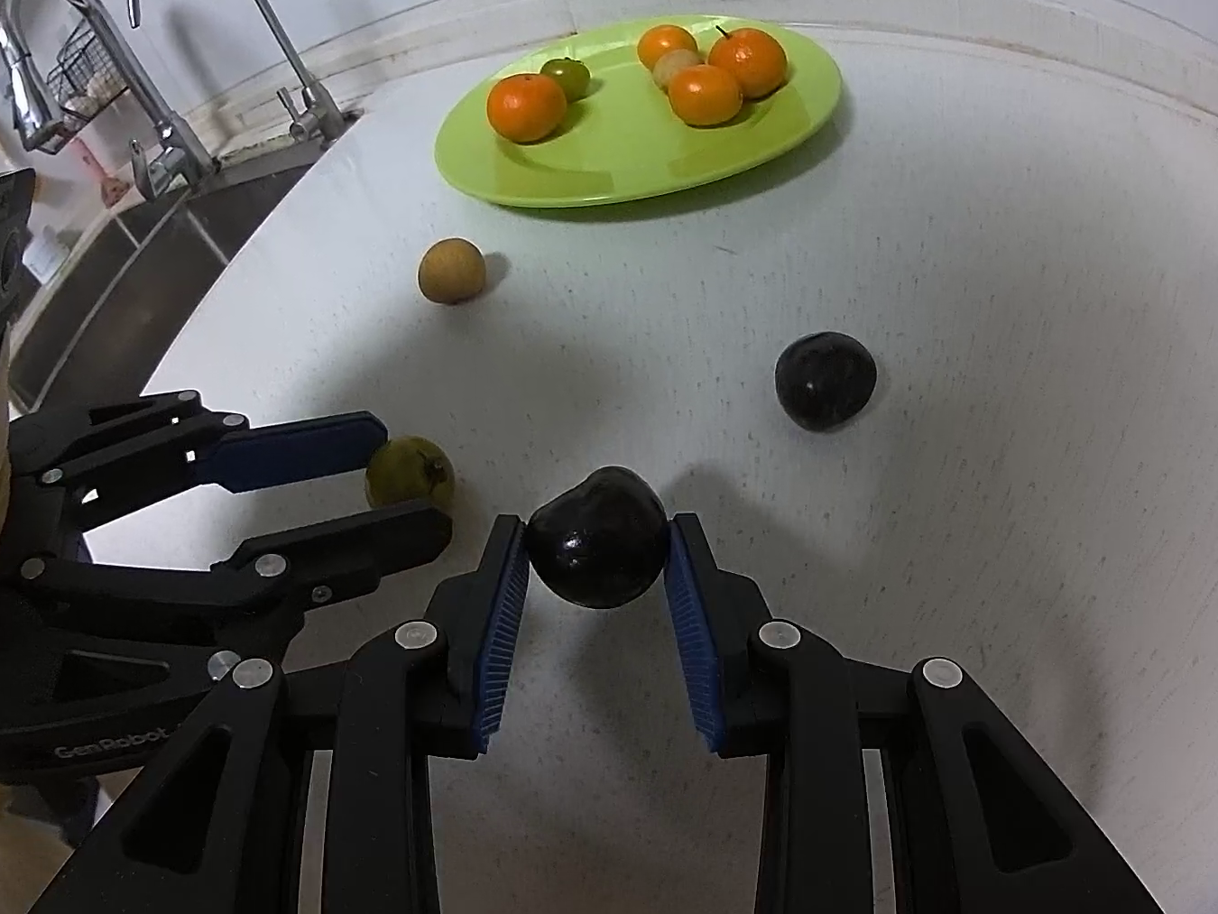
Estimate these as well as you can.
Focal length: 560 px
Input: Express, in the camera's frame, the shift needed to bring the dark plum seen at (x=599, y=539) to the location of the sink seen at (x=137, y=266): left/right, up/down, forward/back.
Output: Left 0.542 metres, then up 0.167 metres, then forward 0.377 metres
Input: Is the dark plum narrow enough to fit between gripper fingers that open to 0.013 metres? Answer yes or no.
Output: No
